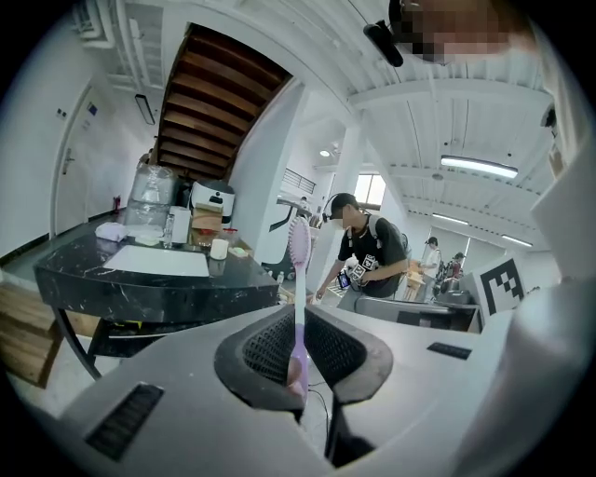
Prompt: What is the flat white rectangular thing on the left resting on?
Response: It is resting on the black marble-patterned table.

Prompt: is the camera less than 100 cm away from the spot at pixel x=235, y=137
Response: no

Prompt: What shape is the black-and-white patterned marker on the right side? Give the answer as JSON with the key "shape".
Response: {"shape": "square"}

Prompt: How long would a straight line from the spot @ x=219, y=249 to the spot at pixel x=295, y=156 be?
Response: about 668.7 cm

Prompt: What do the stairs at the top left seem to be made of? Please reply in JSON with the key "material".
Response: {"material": "wood"}

Prompt: Depth reading at the spot @ x=219, y=249?
Response: about 69.1 cm

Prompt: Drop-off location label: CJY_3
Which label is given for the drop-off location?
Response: The drop-off location label is CJY_3.

